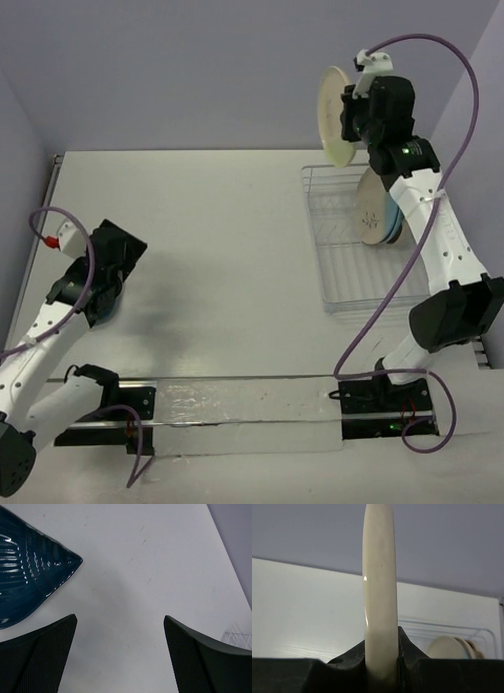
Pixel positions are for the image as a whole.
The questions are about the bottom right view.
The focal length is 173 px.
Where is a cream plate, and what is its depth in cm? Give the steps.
Position in the image: (378, 582)
Opposite edges: (364, 609), (397, 608)
Size in the image = √((397 - 364)² + (609 - 608)²) = 33 px
True size ≈ 1.5 cm
Distance = focal length × true size / size in the image = 173 × 1.5 / 33 = 7.9 cm
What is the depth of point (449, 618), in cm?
53.0
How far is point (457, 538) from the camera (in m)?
0.376
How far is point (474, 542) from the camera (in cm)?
38.0
